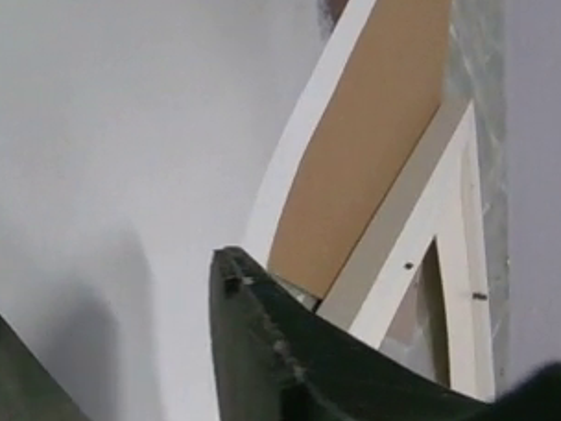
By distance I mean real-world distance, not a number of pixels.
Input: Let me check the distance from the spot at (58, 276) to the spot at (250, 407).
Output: ~7.8 centimetres.
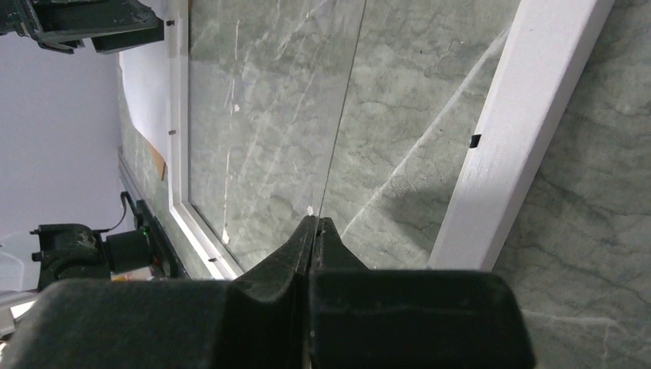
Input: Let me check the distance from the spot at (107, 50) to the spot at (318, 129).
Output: ~27.8 centimetres.
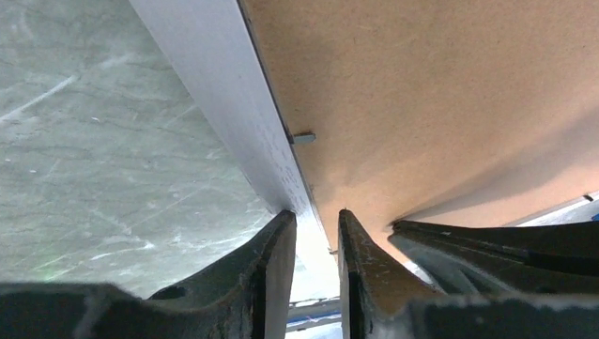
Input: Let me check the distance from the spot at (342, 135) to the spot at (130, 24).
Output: ~6.8 centimetres.
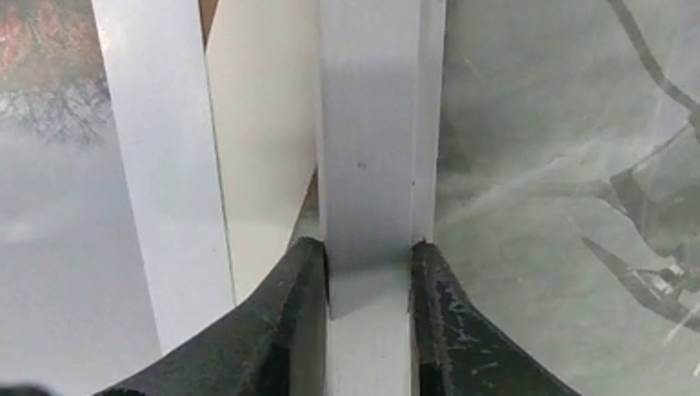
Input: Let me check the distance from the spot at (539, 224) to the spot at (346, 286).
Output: ~4.8 centimetres.
